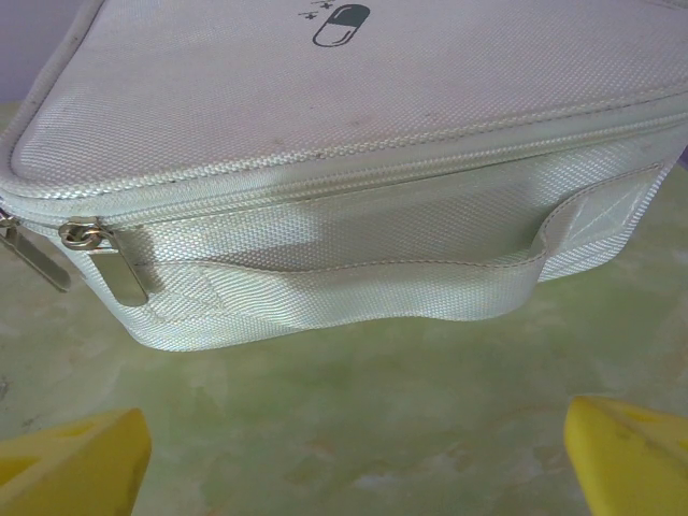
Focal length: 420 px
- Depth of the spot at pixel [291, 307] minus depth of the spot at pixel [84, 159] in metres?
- The spot at pixel [291, 307] is 0.024 meters farther back.
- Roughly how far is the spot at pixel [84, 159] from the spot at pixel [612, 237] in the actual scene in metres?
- I'd say 0.191 meters.
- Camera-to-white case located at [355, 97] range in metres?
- 0.135 meters.
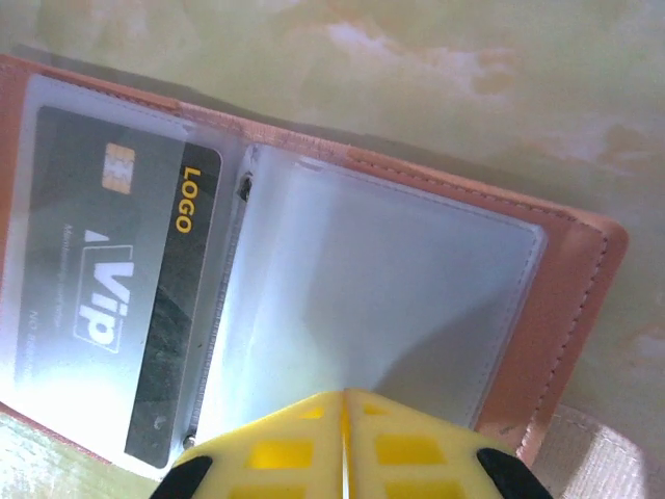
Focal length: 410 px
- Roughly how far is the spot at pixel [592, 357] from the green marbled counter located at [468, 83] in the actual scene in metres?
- I'd say 0.065 meters.
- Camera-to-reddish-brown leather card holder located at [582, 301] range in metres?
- 0.084 meters.
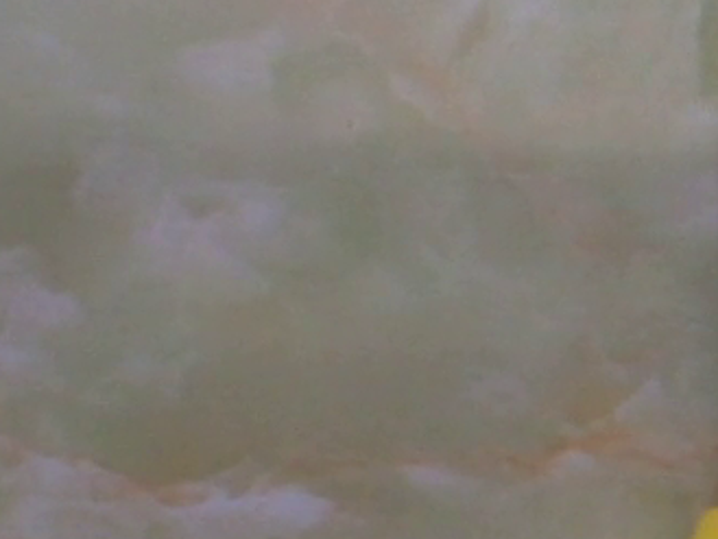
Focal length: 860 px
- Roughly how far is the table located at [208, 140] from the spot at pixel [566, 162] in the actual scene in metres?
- I'd say 0.039 meters.
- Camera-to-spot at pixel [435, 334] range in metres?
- 0.096 meters.
